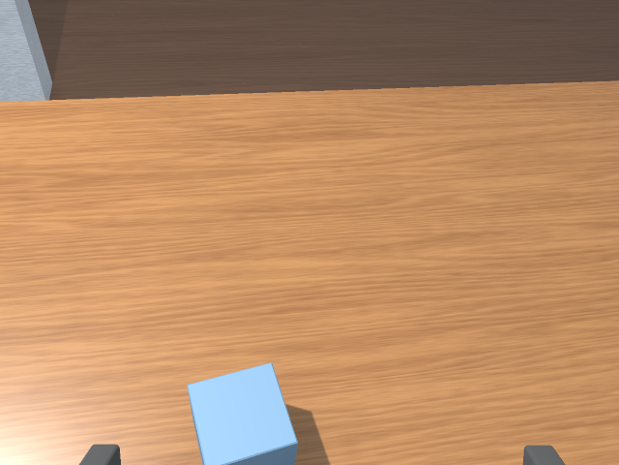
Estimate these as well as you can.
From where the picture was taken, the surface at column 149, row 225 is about 0.259 metres away.
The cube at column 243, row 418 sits 0.177 metres from the camera.
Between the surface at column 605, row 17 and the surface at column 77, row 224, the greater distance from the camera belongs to the surface at column 605, row 17.
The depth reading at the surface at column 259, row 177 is 0.284 metres.
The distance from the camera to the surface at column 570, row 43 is 1.860 metres.
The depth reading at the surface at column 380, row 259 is 0.257 metres.
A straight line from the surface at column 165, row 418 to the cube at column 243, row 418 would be 0.041 metres long.
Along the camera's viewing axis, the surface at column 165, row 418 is 0.203 metres out.
